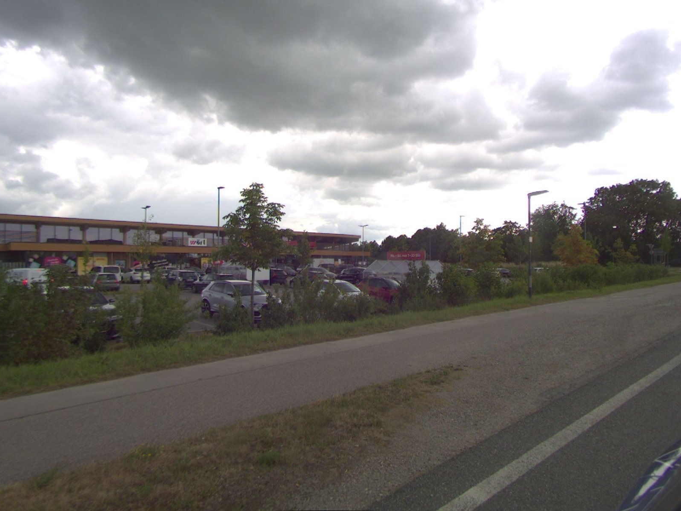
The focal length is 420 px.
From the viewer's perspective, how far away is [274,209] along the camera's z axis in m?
13.6

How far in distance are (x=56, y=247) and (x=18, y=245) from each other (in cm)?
397

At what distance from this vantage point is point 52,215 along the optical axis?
58.4m

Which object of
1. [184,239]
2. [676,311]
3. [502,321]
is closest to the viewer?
[502,321]

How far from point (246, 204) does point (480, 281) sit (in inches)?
435

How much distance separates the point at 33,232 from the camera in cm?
5891

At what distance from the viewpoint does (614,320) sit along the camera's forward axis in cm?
1054

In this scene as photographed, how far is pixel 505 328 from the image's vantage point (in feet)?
31.8

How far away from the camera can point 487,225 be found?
23265 millimetres

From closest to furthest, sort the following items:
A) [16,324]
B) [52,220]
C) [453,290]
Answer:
1. [16,324]
2. [453,290]
3. [52,220]

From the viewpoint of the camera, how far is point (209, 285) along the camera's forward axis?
1842cm

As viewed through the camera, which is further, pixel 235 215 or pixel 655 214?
pixel 655 214

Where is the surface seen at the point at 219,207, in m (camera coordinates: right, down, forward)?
(-9.98, -3.84, 34.44)

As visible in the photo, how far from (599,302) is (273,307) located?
1141 centimetres

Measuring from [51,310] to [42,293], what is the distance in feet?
1.75

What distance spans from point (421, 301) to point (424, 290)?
4.51ft

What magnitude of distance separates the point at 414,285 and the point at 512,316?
6.41 m

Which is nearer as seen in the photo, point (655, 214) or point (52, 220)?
point (52, 220)

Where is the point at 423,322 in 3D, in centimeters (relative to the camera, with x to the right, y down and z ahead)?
(208, 161, 1073)

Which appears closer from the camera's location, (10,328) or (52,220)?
(10,328)

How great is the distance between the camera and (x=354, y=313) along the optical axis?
13.6 meters

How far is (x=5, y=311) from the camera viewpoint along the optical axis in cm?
799

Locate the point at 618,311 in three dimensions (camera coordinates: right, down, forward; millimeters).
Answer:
(8031, 1537, 12468)
